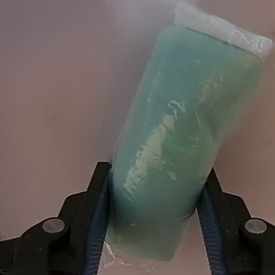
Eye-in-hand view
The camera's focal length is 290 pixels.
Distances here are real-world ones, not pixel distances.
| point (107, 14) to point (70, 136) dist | 6.0 centimetres. |
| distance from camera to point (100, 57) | 12.8 centimetres. |
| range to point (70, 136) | 13.8 centimetres. |
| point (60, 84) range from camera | 13.2 centimetres. |
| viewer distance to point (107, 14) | 12.2 centimetres. |
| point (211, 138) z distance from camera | 9.9 centimetres. |
